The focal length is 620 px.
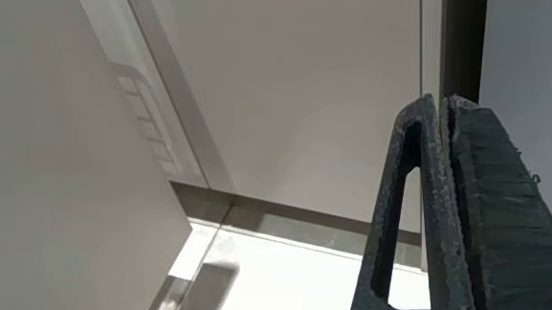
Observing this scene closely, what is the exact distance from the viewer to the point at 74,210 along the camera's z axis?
1.824 feet

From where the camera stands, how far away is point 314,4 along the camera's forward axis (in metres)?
0.432

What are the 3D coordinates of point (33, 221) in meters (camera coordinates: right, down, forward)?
(-0.196, 0.055, 0.559)

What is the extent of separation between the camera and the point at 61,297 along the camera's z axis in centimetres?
54.9

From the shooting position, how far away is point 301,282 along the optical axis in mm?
661

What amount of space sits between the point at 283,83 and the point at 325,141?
68 millimetres

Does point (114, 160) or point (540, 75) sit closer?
point (540, 75)

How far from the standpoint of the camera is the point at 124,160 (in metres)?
0.578

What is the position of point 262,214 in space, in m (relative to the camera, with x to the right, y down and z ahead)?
(-0.012, 0.069, 0.730)

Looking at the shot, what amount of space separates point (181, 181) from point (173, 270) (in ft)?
0.321

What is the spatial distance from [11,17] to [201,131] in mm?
208

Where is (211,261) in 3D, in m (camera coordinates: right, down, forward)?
(-0.066, 0.117, 0.706)

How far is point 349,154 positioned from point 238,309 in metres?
0.226

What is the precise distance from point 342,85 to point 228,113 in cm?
13.5

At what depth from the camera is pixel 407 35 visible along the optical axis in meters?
0.414

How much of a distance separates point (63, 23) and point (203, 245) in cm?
31.4

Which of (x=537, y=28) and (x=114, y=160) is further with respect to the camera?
(x=114, y=160)

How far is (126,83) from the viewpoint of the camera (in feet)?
1.992

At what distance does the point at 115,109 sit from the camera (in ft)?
1.826

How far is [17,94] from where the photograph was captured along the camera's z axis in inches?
18.84
